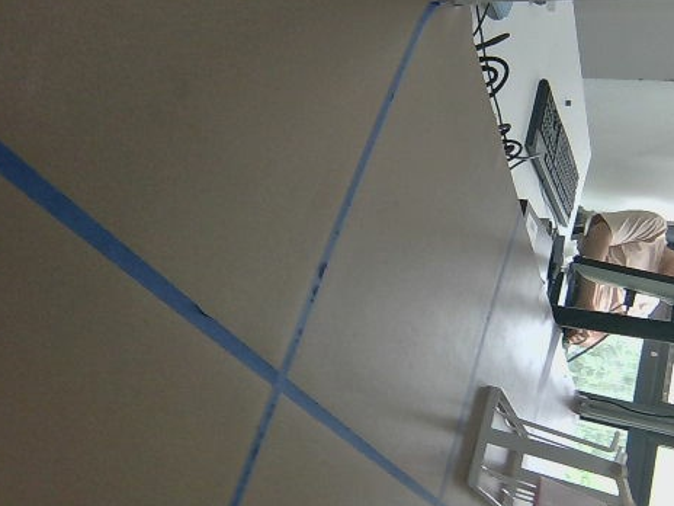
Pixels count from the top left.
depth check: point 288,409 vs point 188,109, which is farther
point 288,409

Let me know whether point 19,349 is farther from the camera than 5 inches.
yes

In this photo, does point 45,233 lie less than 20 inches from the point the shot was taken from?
yes

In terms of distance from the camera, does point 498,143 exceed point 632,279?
no

